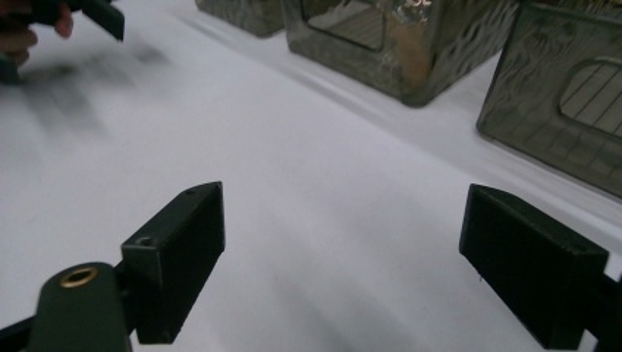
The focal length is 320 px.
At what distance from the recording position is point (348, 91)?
243mm

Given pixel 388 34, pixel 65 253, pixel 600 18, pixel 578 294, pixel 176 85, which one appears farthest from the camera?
pixel 176 85

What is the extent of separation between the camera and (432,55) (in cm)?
19.4

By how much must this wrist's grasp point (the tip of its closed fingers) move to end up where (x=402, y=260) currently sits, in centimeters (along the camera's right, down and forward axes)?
(3.4, 3.2, 3.5)

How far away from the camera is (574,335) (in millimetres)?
66

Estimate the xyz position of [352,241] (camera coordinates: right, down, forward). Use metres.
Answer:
(0.021, 0.032, 0.157)

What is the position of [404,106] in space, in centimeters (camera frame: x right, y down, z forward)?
(6.6, -4.9, 22.4)

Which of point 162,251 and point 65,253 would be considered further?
point 65,253

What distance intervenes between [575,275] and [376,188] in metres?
0.117

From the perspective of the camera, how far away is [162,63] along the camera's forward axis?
0.312 metres

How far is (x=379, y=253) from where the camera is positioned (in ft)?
0.496

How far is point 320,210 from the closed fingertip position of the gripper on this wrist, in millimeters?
61

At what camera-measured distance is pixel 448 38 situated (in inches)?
7.69

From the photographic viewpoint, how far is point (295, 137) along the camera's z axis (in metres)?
0.214

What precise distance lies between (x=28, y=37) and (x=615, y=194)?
433 millimetres

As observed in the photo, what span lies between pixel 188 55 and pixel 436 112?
245 millimetres

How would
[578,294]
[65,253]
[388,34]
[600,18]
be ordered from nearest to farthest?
1. [578,294]
2. [600,18]
3. [65,253]
4. [388,34]

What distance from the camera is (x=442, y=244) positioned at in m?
0.150

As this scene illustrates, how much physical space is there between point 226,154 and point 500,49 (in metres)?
0.233

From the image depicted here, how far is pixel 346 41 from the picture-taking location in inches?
9.19

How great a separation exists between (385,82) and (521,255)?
17.6cm

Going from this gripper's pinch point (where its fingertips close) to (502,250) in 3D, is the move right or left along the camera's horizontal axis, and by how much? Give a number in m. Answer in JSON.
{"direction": "right", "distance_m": 0.040}

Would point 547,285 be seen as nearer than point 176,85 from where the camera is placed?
Yes

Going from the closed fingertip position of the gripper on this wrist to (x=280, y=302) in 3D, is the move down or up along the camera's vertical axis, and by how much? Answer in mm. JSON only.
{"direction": "down", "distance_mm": 49}

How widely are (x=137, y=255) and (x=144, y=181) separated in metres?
0.157

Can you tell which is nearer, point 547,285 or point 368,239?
point 547,285

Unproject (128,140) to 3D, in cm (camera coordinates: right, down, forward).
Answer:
(-13.4, -2.7, 23.3)
